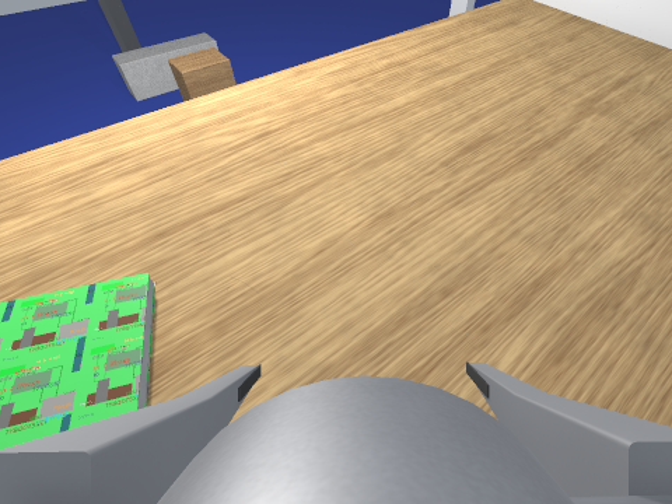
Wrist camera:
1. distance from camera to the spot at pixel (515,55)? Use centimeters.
78.9 centimeters.
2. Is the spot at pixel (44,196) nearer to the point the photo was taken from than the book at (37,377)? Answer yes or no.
No.
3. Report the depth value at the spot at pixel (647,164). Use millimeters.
542 millimeters.
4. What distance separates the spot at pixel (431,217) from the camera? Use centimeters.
48.9 centimeters.
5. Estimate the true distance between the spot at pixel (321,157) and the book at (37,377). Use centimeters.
41.9 centimeters.
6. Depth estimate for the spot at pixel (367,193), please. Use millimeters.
523 millimeters.
